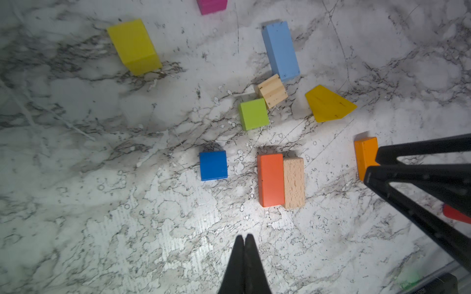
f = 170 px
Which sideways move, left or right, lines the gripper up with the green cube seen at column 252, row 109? right
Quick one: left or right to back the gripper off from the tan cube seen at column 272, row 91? left
